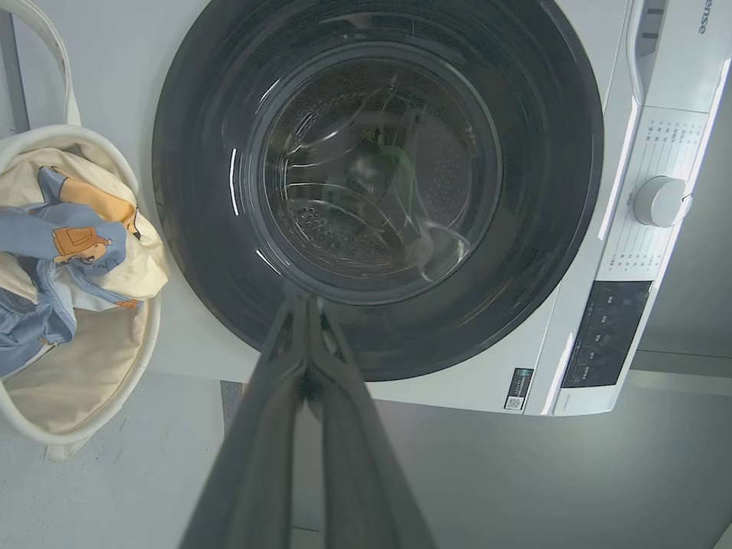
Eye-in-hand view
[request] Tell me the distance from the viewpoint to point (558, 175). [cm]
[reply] 42.8 centimetres.
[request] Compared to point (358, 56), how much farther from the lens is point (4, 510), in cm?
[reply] 6.9 centimetres.
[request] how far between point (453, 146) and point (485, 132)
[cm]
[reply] 3.7 centimetres.
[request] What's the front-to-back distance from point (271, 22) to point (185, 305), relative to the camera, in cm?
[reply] 13.8 centimetres.
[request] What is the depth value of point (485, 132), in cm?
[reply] 43.9 centimetres.
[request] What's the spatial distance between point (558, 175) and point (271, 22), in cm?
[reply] 34.0 centimetres.
